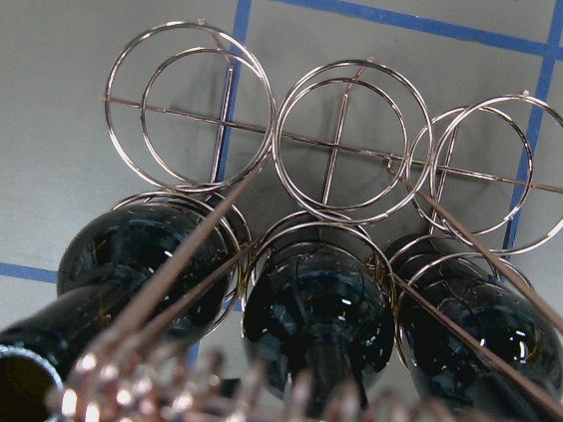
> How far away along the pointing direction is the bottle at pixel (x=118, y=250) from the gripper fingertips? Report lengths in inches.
1.3
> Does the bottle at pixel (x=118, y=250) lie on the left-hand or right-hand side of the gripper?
left
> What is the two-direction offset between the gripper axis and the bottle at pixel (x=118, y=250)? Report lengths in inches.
left by 3.8, up by 1.8
